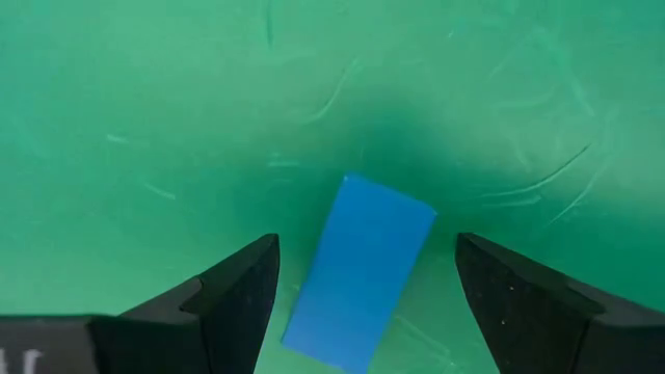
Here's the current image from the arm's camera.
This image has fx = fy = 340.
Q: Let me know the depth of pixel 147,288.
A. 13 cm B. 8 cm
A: A
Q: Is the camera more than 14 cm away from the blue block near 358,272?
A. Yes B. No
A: B
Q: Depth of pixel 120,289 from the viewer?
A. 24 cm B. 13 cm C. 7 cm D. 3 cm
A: B
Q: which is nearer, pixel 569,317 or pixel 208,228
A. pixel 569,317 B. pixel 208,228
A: A
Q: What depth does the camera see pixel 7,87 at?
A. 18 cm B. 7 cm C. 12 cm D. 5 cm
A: C
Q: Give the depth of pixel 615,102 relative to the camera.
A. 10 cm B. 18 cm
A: A
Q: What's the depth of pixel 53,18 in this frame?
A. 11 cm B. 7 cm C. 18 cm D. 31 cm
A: A
